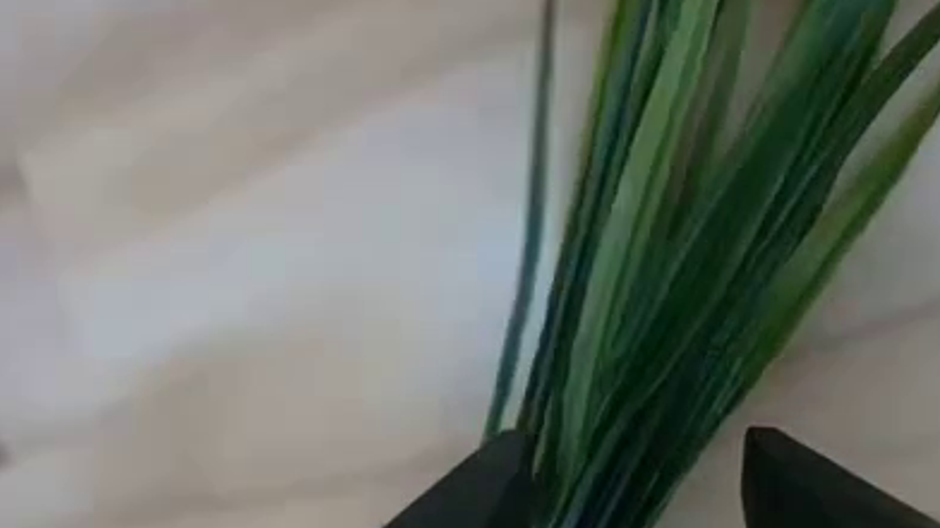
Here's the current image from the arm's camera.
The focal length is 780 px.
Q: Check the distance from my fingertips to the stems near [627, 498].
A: about 0.4 in
